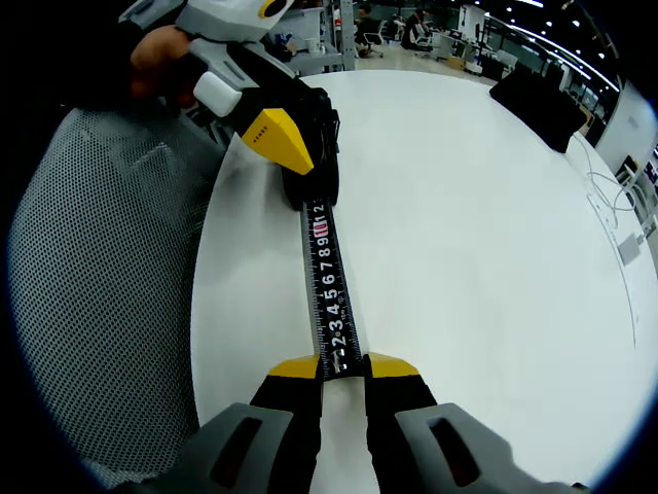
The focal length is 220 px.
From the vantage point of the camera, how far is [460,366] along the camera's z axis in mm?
116

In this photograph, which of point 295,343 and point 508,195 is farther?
point 508,195

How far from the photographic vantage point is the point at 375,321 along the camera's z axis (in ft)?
0.447

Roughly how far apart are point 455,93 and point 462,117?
0.142 metres

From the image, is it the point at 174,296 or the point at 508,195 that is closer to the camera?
the point at 174,296

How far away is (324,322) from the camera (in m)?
0.125

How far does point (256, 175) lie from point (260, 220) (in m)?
0.064

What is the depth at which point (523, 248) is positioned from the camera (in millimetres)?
150

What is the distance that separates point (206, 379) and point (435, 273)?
189 millimetres

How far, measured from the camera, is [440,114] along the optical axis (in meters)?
0.258

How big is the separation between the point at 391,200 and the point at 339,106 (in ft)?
0.660

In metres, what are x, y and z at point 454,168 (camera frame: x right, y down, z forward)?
(0.127, -0.092, 0.198)

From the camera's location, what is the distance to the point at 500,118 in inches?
10.56

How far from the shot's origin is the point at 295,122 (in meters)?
0.129

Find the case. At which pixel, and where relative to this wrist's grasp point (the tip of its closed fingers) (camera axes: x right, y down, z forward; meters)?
(324, 177), offset (-0.014, -0.118, 0.029)

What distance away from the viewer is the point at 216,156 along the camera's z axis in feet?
0.784

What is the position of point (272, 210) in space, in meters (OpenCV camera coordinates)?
(-0.057, -0.038, 0.185)

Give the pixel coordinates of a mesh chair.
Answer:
(104, 310)
